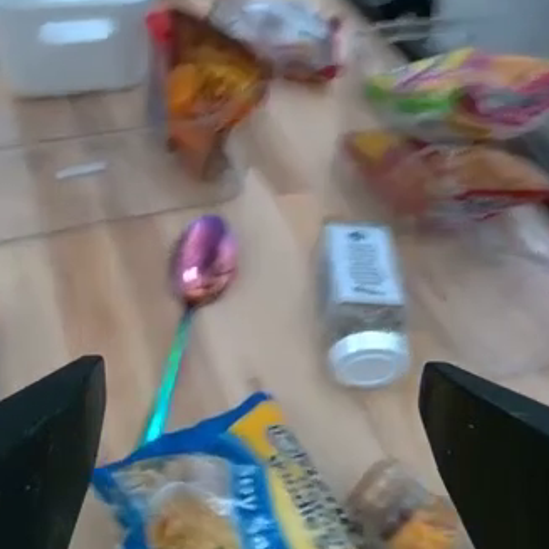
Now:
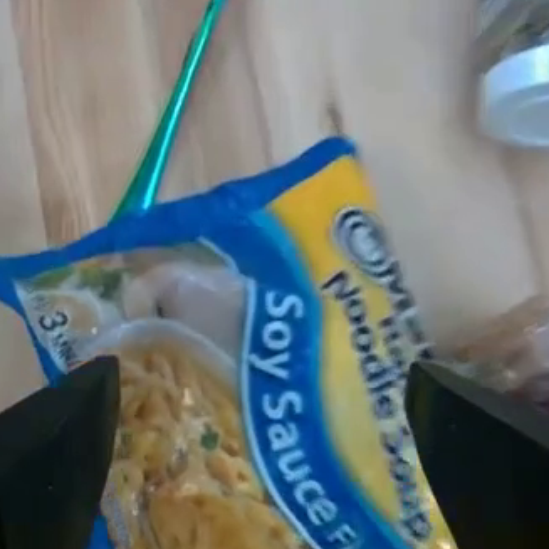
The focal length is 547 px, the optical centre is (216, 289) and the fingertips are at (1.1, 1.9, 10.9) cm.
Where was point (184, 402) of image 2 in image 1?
[203, 530]
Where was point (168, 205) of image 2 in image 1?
[172, 434]
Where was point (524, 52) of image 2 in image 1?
[343, 339]
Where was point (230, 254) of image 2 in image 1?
[214, 451]
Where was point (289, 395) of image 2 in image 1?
[258, 519]
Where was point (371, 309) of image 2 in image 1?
[292, 472]
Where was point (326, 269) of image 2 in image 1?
[265, 455]
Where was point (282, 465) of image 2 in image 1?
out of view
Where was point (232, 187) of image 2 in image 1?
[207, 422]
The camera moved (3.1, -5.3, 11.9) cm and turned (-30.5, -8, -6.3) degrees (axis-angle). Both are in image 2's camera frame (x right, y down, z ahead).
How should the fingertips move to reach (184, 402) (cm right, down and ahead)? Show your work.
In image 1: (203, 530)
Lens distortion: small
Without the rotation = (203, 530) rotated by (30.5, 8, 6.3) degrees = (270, 226)
Shift in y = 226 − 402 = -176 px
Pixels from centre = 226 − 289 = -63 px
Depth = (focal length × move down − pixels from centre × move ahead) / shift = (547 × (-5.3) − (-63) × 11.9) / (-176) = (-2899.1 − (-749.7)) / (-176) = -2149.4 / (-176) = 12.2 cm
Right of the camera = (x − centre x) × depth / focal length = (184 − 216) × 12.2 / 547 = -0.7 cm
Down from the camera = (y − centre y) × depth / focal length = (402 − 289) × 12.2 / 547 = 2.5 cm
Offset = (right, down, depth) − fingertips = (-0.7, 2.5, 12.2) − (1.1, 1.9, 10.9) = (-1.8, 0.6, 1.3) cm
If I closed now, would that point be between the fingertips? maybe
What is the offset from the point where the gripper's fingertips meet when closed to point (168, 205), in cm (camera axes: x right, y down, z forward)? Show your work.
In image 1: (172, 434)
Lens distortion: small
Without the rotation = (172, 434) rotated by (30.5, 8, 6.3) degrees = (251, 134)
Shift in x = 251 − 168 = 83 px
Pixels from centre = 251 − 216 = 35 px
Depth = (focal length × move right − pixels from centre × move ahead) / shift = (547 × 3.1 − 35 × 11.9) / 83 = (1695.7 − 416.5) / 83 = 1279.2 / 83 = 15.4 cm
Right of the camera = (x − centre x) × depth / focal length = (168 − 216) × 15.4 / 547 = -1.4 cm
Down from the camera = (y − centre y) × depth / focal length = (205 − 289) × 15.4 / 547 = -2.4 cm
Offset = (right, down, depth) − fingertips = (-1.4, -2.4, 15.4) − (1.1, 1.9, 10.9) = (-2.5, -4.3, 4.5) cm
If I closed now, would that point be between the fingertips? no
